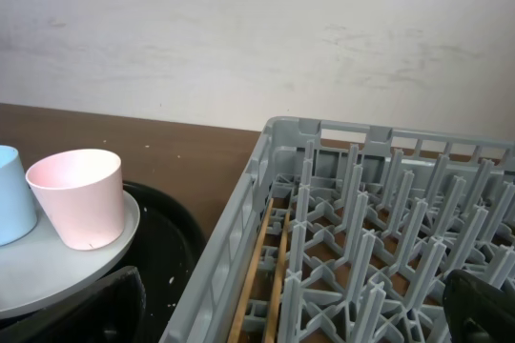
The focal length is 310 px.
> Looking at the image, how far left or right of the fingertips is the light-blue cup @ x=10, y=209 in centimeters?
27.8 cm to the left
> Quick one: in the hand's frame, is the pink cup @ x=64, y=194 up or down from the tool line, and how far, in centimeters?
5.8 cm down
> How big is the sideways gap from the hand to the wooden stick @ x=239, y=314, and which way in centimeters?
4.0 cm to the left
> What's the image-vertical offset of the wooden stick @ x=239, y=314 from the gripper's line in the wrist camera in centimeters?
13.8 cm down
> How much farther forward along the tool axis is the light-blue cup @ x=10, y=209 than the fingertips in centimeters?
18.8 cm
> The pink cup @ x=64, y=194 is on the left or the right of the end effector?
Left
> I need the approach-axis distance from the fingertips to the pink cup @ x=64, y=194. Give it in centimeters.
15.9 cm
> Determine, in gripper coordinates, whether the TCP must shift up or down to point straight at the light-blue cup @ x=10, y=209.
Down
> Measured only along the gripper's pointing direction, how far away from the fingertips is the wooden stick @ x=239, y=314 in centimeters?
10.6 cm
